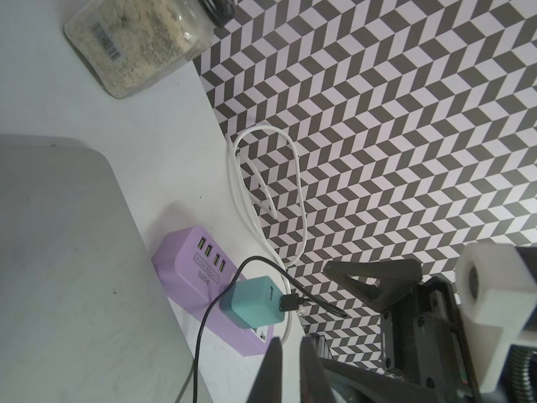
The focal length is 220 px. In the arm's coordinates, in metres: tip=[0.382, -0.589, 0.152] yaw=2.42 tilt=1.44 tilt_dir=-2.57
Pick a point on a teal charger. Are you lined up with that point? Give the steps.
Teal charger: pixel (251, 303)
Where the gripper would land, going straight down: (96, 371)
Gap right in the picture ~ 0.069 m
Gap up in the picture ~ 0.054 m
Picture right, in the arm's axes = (cos(yaw), sin(yaw)) = (cos(2.42), sin(2.42)) = (-0.751, 0.661)
Picture up, in the arm's axes = (-sin(yaw), cos(yaw)) = (-0.661, -0.751)
Move = gap right * picture right + gap up * picture up = 0.069 * (-0.751, 0.661) + 0.054 * (-0.661, -0.751) = (-0.088, 0.005) m
Goal = tip + move = (0.382, -0.589) + (-0.088, 0.005) = (0.294, -0.584) m
Distance to move = sqrt((-0.088)**2 + 0.005**2) = 0.088 m
Lined up (within 0.02 m)? 0.088 >= 0.02, so no
